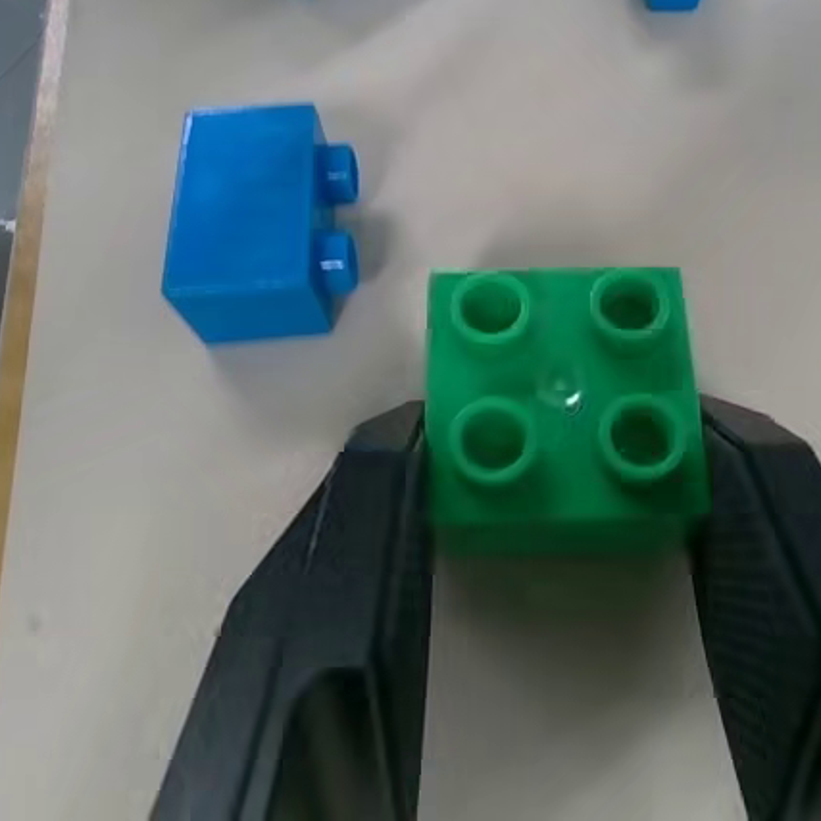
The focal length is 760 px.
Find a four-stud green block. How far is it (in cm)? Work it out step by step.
Pixel: (562, 397)
Edges: (567, 268), (567, 552)
Size in pixels = 552 - 268 = 284 px
Actual size ~ 3.3 cm
Distance = focal length * actual size / size in pixels = 760 * 3.3 / 284 = 8.8 cm
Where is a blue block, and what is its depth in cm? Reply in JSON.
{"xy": [262, 223], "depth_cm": 10.2}
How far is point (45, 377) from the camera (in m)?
0.109
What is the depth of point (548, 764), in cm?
8.5
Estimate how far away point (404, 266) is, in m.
0.118
